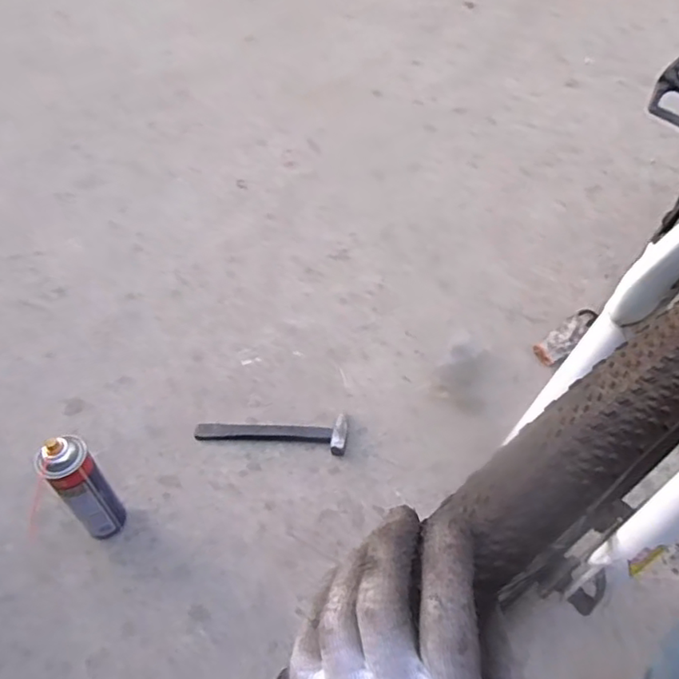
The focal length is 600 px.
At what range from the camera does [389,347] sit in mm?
1234

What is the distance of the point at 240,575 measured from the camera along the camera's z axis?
0.933m

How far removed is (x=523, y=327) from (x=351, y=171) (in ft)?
2.264

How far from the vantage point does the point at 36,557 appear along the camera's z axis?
3.198 feet

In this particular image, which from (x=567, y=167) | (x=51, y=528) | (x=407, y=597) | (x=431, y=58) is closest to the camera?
(x=407, y=597)

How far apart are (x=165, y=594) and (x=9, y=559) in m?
0.296

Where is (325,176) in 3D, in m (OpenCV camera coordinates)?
(-0.037, -0.433, 1.608)

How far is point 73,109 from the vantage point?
6.300 feet

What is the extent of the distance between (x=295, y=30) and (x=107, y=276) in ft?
4.495

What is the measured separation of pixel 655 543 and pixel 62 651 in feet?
2.591

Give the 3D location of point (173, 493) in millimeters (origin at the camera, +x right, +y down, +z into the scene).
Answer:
(-285, 265, 1038)

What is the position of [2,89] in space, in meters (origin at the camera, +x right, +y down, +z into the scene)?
(-1.148, -0.854, 2.057)

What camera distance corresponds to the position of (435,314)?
126.5 cm

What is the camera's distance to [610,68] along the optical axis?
1.999 meters

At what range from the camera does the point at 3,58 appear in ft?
7.338

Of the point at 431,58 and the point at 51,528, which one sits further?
the point at 431,58

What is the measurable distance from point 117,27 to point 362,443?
203.1 centimetres

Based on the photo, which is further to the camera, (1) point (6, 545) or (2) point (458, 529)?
(1) point (6, 545)

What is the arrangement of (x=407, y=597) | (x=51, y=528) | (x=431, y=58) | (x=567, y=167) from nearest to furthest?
(x=407, y=597), (x=51, y=528), (x=567, y=167), (x=431, y=58)

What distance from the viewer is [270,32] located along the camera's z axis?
2.229 m

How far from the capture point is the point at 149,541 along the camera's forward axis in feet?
3.198

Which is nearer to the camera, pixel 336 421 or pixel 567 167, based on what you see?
pixel 336 421

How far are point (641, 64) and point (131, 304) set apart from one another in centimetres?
180.3
